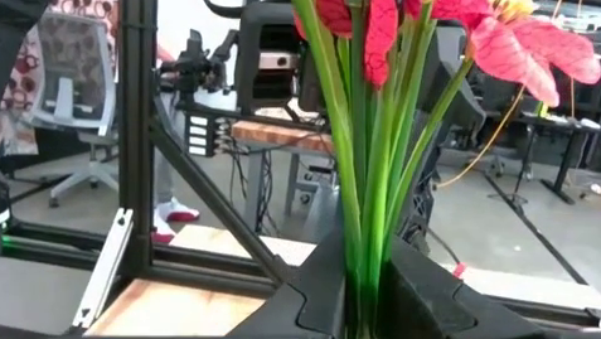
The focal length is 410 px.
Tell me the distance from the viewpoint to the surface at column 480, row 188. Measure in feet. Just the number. 13.4
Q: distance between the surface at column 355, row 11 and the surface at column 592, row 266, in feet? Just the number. 10.8
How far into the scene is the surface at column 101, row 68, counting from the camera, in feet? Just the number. 8.9
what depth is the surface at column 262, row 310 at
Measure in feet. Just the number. 0.2
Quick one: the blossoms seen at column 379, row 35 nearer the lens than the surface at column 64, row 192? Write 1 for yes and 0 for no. 1
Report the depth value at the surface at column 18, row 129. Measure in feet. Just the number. 9.2
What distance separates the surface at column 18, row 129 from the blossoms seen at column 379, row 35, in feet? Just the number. 10.8
